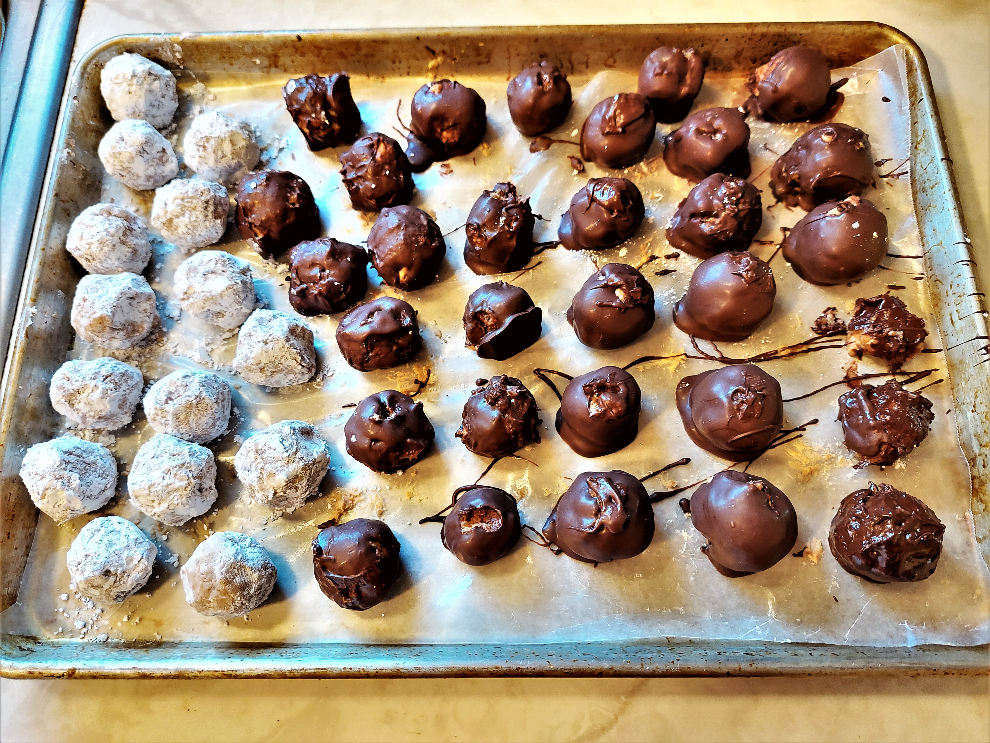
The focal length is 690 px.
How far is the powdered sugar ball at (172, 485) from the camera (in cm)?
30.7
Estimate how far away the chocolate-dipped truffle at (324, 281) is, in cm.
33.0
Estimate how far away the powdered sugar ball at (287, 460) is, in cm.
30.7
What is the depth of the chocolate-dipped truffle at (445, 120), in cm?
35.2
